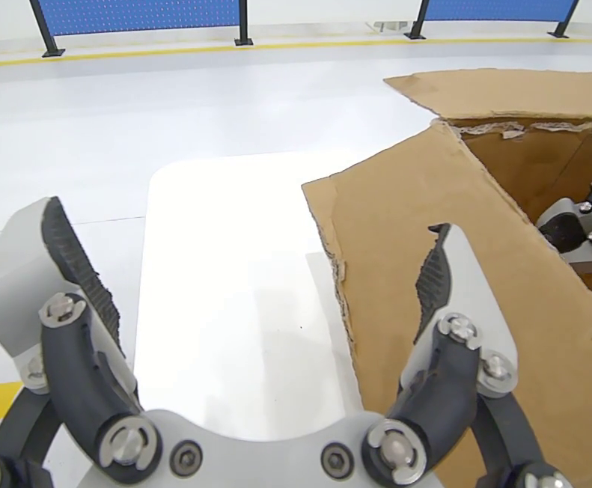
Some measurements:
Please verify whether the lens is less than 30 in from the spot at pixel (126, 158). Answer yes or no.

no

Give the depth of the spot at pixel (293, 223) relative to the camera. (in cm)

42.3 cm

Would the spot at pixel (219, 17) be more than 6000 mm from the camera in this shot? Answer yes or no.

no

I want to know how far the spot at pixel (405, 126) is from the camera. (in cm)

193.5 cm

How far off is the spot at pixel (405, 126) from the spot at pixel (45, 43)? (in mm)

2492 mm

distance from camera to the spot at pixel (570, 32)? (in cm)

327.3 cm

